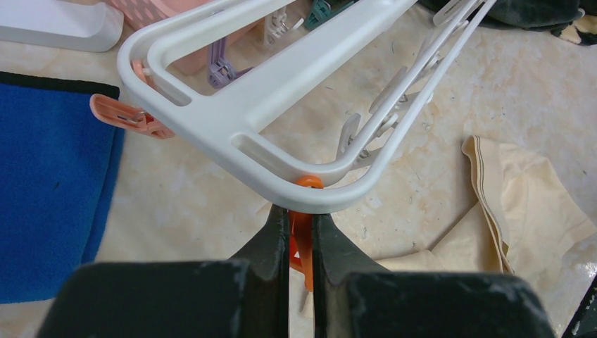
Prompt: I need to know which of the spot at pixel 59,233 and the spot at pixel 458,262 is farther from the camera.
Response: The spot at pixel 458,262 is deeper.

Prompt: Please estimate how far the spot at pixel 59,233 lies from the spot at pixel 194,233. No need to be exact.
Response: About 9 centimetres, straight-line.

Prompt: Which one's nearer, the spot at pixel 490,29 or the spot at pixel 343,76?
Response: The nearer one is the spot at pixel 343,76.

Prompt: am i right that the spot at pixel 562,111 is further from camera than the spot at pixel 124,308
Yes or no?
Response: Yes.

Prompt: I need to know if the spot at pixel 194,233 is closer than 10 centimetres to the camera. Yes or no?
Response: No.

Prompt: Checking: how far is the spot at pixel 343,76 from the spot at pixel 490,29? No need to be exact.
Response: Around 25 centimetres, point to point.

